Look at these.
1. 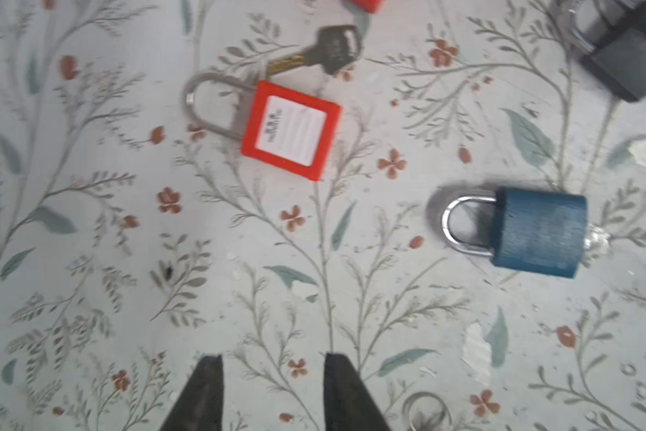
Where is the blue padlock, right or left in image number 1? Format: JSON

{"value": "right"}

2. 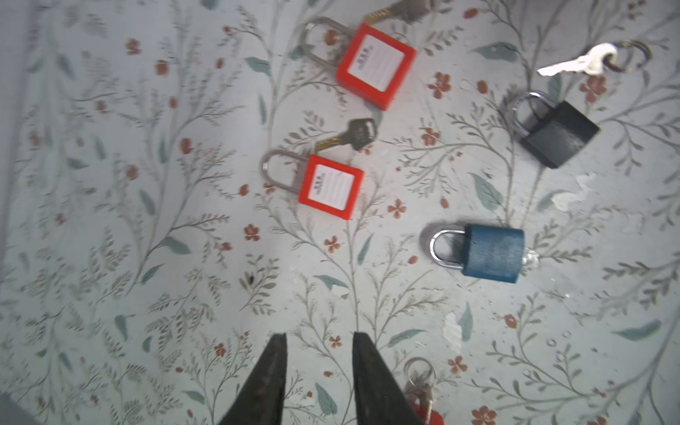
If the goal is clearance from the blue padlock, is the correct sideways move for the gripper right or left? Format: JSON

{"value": "left"}

